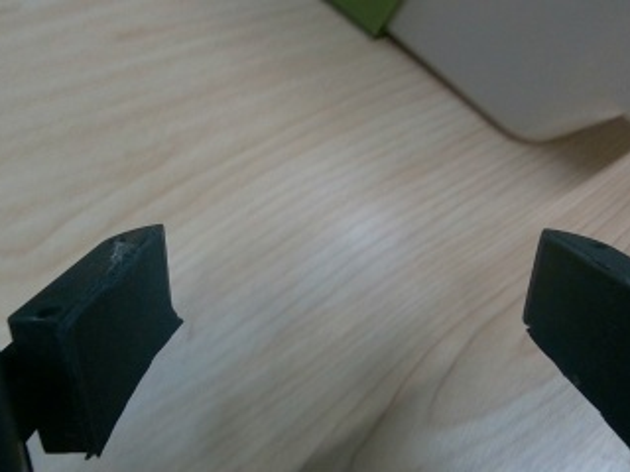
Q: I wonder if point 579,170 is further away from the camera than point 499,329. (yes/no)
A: yes
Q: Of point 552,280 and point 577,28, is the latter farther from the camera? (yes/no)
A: yes
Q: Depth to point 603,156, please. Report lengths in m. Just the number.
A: 0.184
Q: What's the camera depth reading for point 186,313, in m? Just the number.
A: 0.137
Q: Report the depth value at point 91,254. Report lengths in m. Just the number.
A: 0.080
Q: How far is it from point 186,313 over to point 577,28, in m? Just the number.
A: 0.159
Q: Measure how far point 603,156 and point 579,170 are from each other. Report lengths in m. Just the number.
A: 0.016
